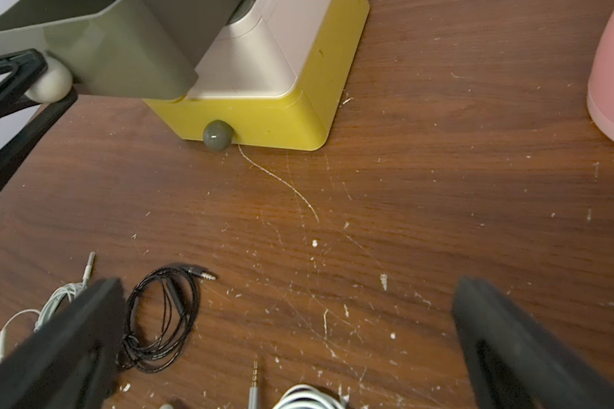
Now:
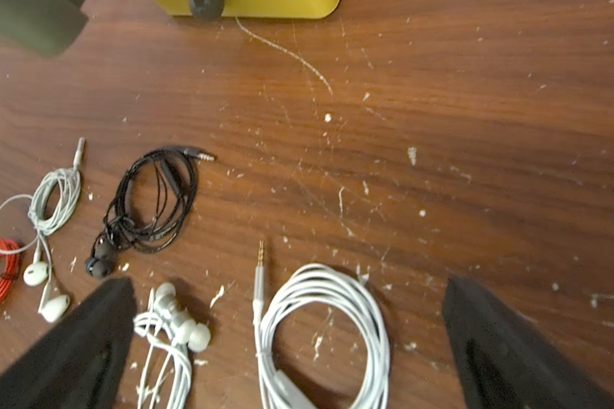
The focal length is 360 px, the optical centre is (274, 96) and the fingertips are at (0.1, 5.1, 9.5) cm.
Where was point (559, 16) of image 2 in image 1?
[492, 166]
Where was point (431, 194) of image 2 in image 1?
[399, 318]
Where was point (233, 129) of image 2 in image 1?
[233, 250]
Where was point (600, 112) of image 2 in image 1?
[525, 249]
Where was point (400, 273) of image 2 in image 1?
[375, 394]
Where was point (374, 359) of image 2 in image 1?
out of view
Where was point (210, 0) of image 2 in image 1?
[221, 135]
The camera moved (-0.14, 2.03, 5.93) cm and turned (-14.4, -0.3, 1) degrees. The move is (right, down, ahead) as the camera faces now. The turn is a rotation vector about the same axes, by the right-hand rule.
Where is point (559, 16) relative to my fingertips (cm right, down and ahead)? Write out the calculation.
In image 1: (492, 166)
Lens distortion: small
With the camera's turn undone = (492, 166) rotated by (14.4, 0.3, -1) degrees = (492, 71)
Parallax in x = 492 - 559 = -67 px
Pixels from centre = 492 - 274 = 218 px
Depth = (focal length · move right - pixels from centre · move ahead) / parallax = (360 · (-0.14) - 218 · 5.93) / (-67) = (-50.4 - 1292.74) / (-67) = -1343.14 / (-67) = 20.0 cm
Right of the camera ≈ 15.8 cm
Down from the camera ≈ -4.2 cm
From the fingertips = (right, down, depth) - fingertips = (15.8, -4.2, 20.0) - (0.1, 5.1, 9.5) = (15.7, -9.3, 10.5) cm
Between the fingers? no
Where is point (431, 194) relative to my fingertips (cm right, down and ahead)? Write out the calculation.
In image 1: (399, 318)
Lens distortion: small
With the camera's turn undone = (399, 318) rotated by (14.4, 0.3, -1) degrees = (390, 206)
Parallax in x = 390 - 431 = -41 px
Pixels from centre = 390 - 274 = 116 px
Depth = (focal length · move right - pixels from centre · move ahead) / parallax = (360 · (-0.14) - 116 · 5.93) / (-41) = (-50.4 - 687.88) / (-41) = -738.28 / (-41) = 18.0 cm
Right of the camera ≈ 7.8 cm
Down from the camera ≈ 4.6 cm
From the fingertips = (right, down, depth) - fingertips = (7.8, 4.6, 18.0) - (0.1, 5.1, 9.5) = (7.7, -0.5, 8.5) cm
Between the fingers? no
